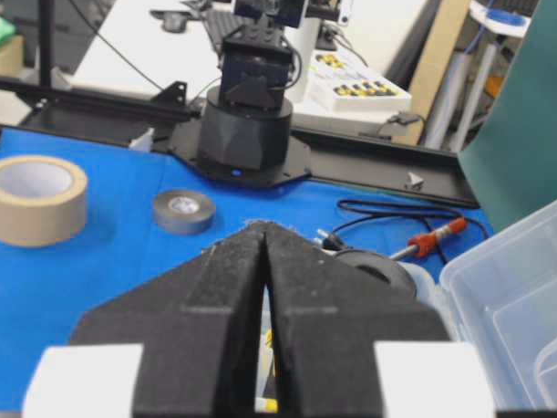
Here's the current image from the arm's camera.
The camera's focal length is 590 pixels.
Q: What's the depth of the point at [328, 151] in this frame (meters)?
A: The z-distance from the camera to the point at [328, 151] is 0.912 meters.
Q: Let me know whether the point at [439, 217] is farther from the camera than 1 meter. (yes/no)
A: No
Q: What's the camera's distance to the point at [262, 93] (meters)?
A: The camera depth at the point at [262, 93] is 0.710 meters.
